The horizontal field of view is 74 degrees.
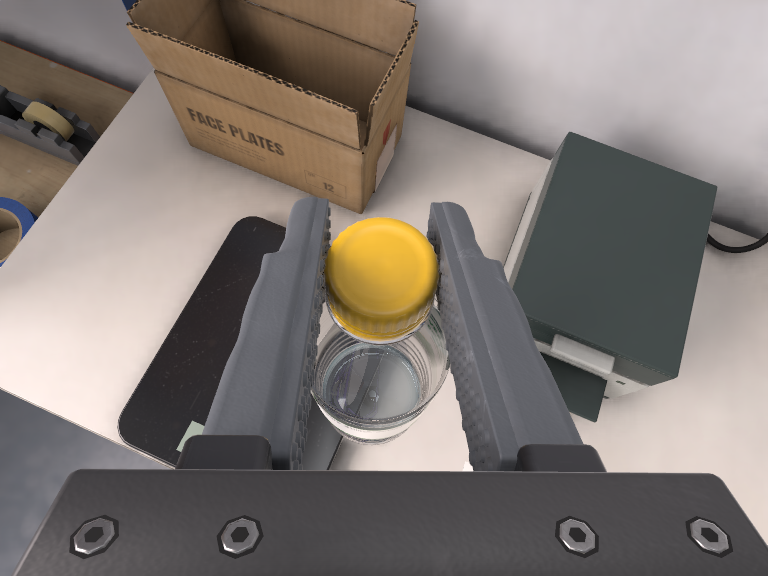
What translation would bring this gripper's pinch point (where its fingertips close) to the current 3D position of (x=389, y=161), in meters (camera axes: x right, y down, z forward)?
(0.007, -0.106, 0.348)

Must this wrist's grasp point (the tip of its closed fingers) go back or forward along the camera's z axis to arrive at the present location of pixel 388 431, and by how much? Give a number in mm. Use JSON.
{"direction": "forward", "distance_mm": 66}

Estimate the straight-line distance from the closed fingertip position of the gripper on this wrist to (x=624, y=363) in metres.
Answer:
0.27

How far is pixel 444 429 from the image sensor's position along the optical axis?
1.418 feet

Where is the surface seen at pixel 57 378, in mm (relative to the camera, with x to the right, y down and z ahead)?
(-274, 76, 430)

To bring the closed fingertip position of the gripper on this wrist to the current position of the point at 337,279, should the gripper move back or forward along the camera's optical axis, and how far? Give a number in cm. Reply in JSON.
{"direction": "back", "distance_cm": 3.3}

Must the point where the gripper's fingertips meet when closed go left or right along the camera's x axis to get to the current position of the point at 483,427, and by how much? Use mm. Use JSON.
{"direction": "right", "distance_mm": 19}

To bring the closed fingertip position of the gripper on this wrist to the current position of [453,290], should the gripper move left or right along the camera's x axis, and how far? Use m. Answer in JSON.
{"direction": "right", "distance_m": 0.018}

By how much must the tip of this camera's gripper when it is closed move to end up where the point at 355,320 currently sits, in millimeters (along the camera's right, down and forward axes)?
(-6, 30, -32)

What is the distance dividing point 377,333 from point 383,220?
31 mm

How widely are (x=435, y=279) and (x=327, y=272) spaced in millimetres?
28

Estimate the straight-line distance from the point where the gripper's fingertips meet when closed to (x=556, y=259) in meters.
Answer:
0.24

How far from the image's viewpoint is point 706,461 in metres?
0.43

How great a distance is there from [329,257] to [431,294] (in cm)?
2.9

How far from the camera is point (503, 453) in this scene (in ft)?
0.26

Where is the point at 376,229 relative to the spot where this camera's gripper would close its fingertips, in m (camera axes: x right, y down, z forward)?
(0.000, 0.005, -0.028)

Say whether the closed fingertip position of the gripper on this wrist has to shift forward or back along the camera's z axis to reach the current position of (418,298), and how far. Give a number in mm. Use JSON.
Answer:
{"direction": "back", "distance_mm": 35}

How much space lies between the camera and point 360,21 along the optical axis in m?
0.42

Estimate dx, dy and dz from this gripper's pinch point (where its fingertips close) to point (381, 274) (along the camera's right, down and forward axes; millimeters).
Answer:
(1, 17, -32)

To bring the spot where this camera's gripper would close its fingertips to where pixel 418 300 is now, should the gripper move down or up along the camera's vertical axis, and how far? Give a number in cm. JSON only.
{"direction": "down", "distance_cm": 2.4}
